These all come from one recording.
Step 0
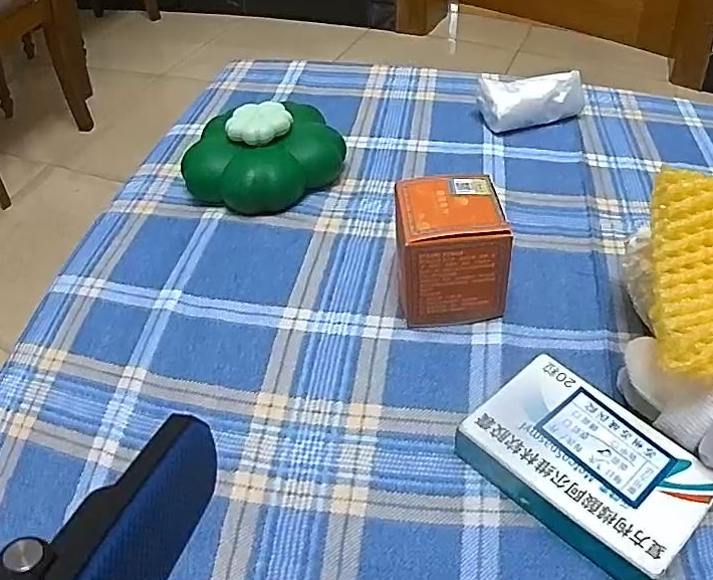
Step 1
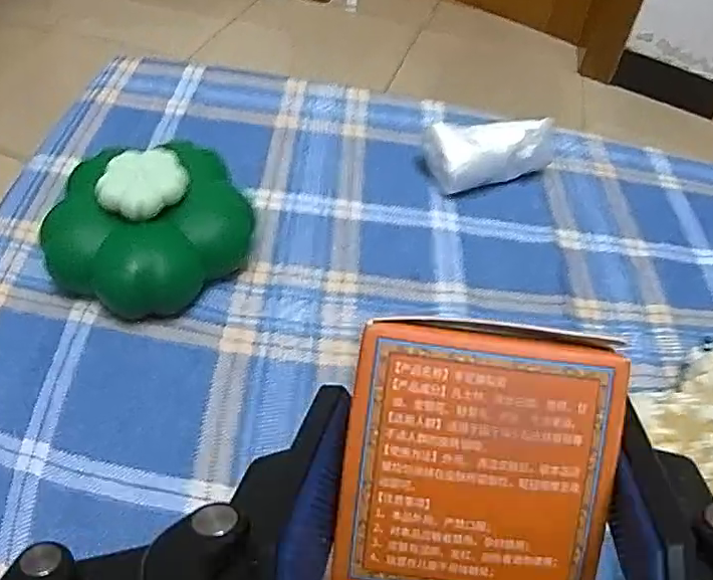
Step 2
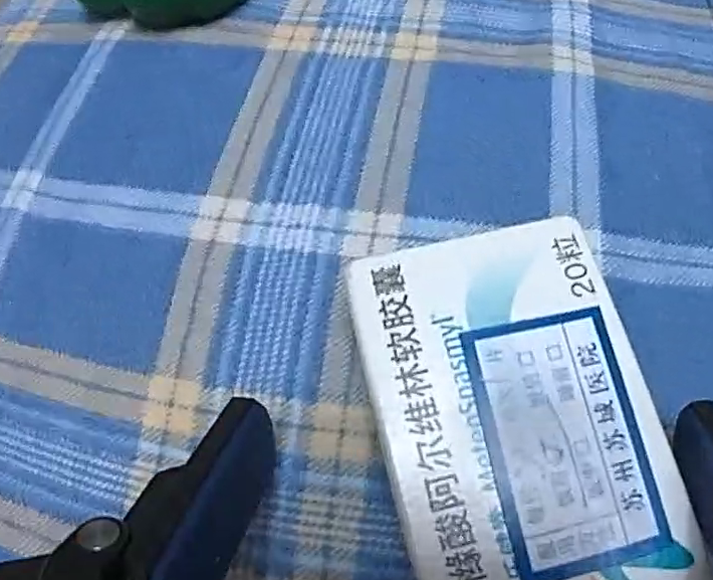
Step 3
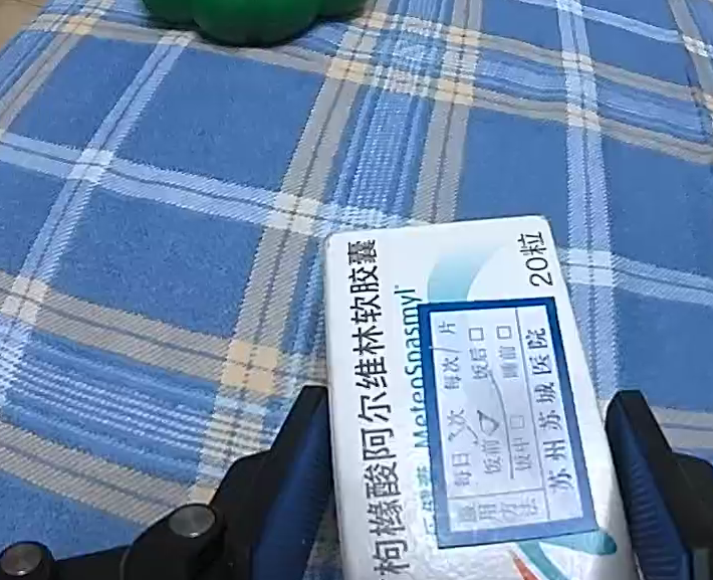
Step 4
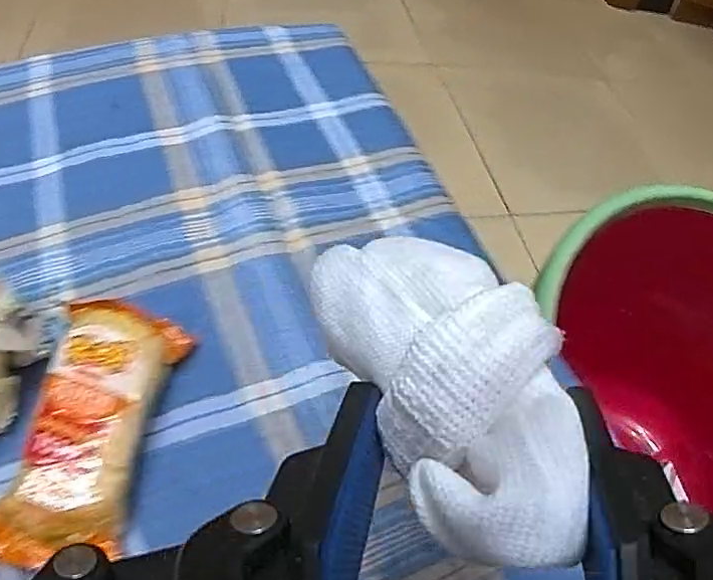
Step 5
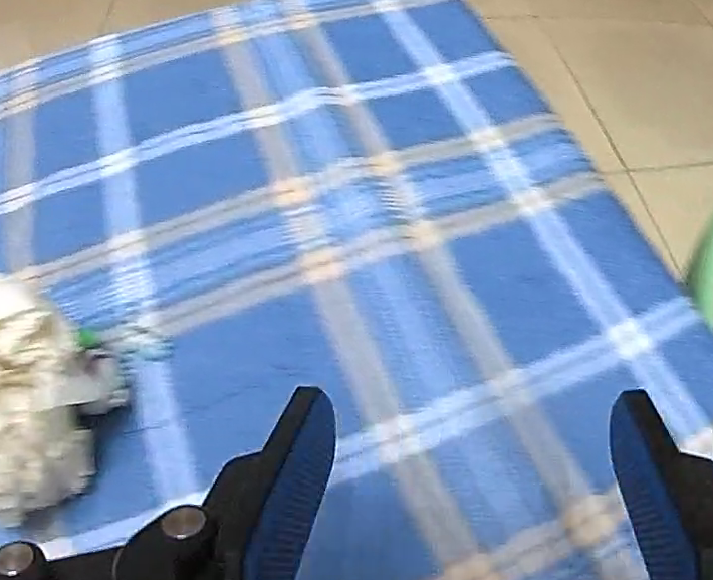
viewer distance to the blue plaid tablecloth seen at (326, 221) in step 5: 8.9 inches
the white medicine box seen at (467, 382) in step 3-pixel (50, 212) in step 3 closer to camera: the white medicine box seen at (467, 382) in step 3
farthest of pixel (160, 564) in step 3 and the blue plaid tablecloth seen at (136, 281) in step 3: the blue plaid tablecloth seen at (136, 281) in step 3
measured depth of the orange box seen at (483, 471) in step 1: 3.6 inches
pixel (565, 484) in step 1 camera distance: 3.5 inches
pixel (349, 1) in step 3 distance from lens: 8.6 inches
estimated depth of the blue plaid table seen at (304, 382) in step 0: 10.2 inches
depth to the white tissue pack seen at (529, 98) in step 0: 14.9 inches
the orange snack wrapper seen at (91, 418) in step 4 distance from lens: 7.3 inches
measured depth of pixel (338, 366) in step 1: 9.4 inches
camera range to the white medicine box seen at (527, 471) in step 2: 3.9 inches
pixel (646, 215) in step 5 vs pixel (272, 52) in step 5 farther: pixel (646, 215) in step 5
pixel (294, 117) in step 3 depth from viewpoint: 7.7 inches
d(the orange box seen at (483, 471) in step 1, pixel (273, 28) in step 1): 66.3 inches
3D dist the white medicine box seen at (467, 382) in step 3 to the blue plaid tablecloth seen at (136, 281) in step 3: 3.7 inches
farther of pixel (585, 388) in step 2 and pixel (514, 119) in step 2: pixel (514, 119) in step 2
